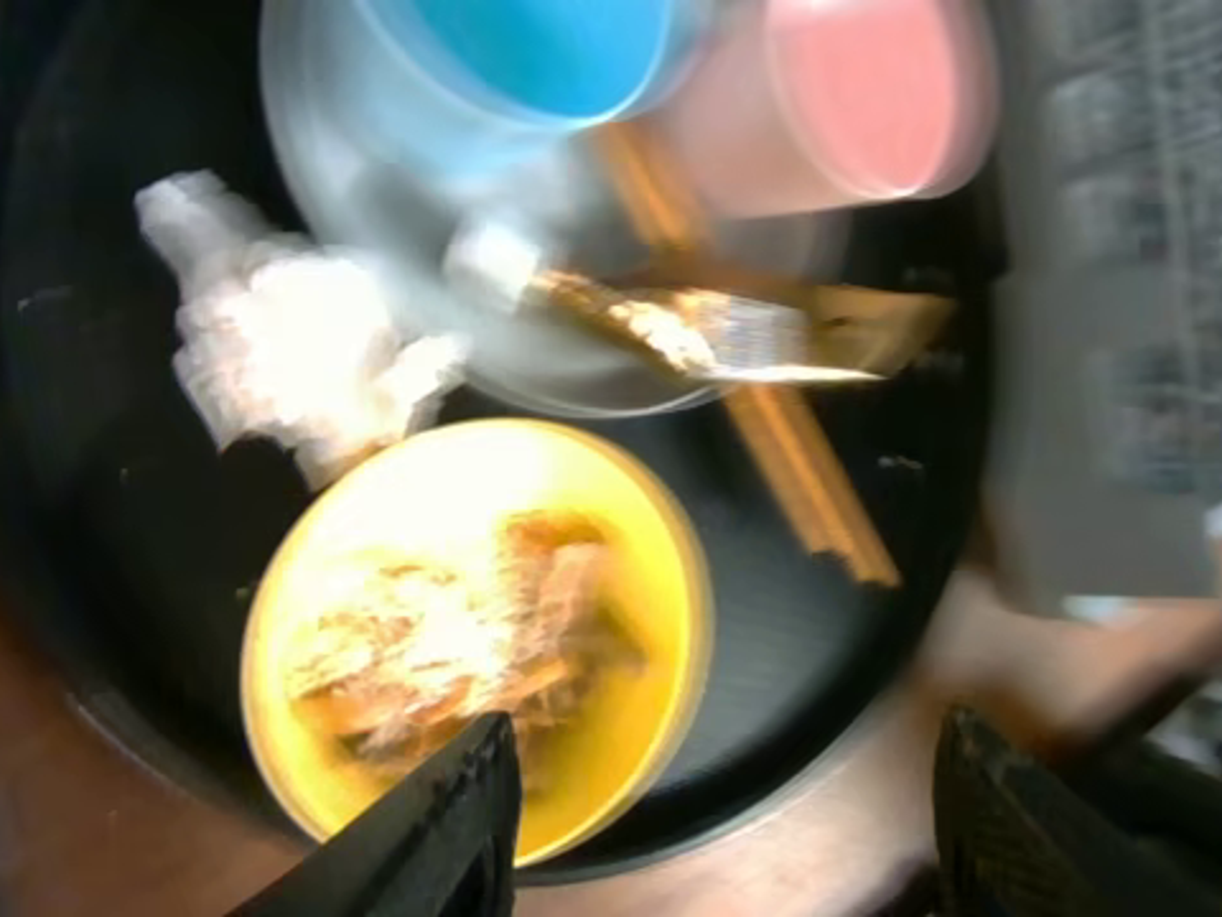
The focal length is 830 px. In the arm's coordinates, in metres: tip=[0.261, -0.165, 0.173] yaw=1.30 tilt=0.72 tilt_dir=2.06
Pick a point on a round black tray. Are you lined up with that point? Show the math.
Round black tray: at (128, 523)
Where the gripper would land if lowered vertically: (401, 577)
Offset right in the image ~ -0.068 m
Offset up in the image ~ 0.018 m
Image right, in the arm's axes = (cos(yaw), sin(yaw)) = (cos(1.30), sin(1.30)) = (0.267, 0.964)
Image up, in the arm's axes = (-sin(yaw), cos(yaw)) = (-0.964, 0.267)
Move = offset right * image right + offset up * image up = -0.068 * (0.267, 0.964) + 0.018 * (-0.964, 0.267) = (-0.036, -0.061) m
Goal = tip + move = (0.261, -0.165) + (-0.036, -0.061) = (0.225, -0.226) m
Length of the move = sqrt((-0.036)**2 + (-0.061)**2) = 0.071 m
Lined up (within 0.02 m)? 0.071 >= 0.02, so no
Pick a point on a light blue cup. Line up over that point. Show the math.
Light blue cup: at (472, 77)
Where the gripper would land if lowered vertically: (401, 577)
Offset right in the image ~ -0.003 m
Offset up in the image ~ 0.119 m
Image right, in the arm's axes = (cos(yaw), sin(yaw)) = (cos(1.30), sin(1.30)) = (0.267, 0.964)
Image up, in the arm's axes = (-sin(yaw), cos(yaw)) = (-0.964, 0.267)
Move = offset right * image right + offset up * image up = -0.003 * (0.267, 0.964) + 0.119 * (-0.964, 0.267) = (-0.116, 0.029) m
Goal = tip + move = (0.261, -0.165) + (-0.116, 0.029) = (0.145, -0.136) m
Length of the move = sqrt((-0.116)**2 + 0.029**2) = 0.120 m
Lined up before the move (within 0.02 m)? 0.120 >= 0.02, so no
